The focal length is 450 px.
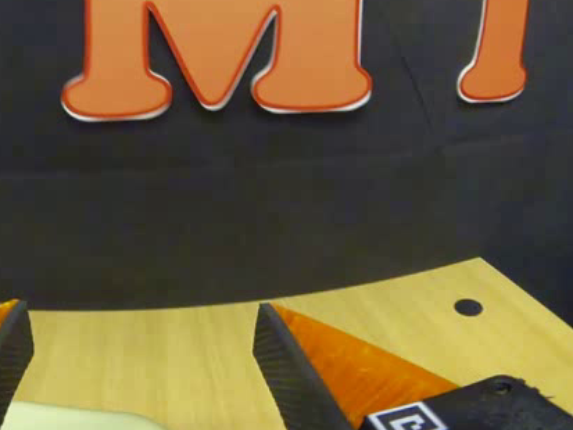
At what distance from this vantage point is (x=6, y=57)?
32.6 cm

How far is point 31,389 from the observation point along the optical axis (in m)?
0.445

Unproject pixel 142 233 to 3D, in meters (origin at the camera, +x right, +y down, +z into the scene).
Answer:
(-0.164, 0.027, 0.494)

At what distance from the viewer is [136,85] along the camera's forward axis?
1.239ft

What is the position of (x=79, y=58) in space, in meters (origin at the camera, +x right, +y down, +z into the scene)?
(-0.186, -0.162, 0.350)

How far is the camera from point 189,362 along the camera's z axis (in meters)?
0.567

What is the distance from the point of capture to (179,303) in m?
0.600

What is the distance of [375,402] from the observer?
104 mm

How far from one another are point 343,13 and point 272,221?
0.928 ft

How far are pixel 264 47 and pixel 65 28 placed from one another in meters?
0.189

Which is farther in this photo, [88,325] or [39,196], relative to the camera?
[88,325]

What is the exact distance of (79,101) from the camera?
372 mm

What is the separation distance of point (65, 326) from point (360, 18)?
0.584 meters

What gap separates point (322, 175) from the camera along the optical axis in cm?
52.1

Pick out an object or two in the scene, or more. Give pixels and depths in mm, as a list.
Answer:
- light wooden table (160, 359): 559 mm

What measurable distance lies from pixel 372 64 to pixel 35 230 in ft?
1.443

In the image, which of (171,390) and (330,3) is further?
(171,390)
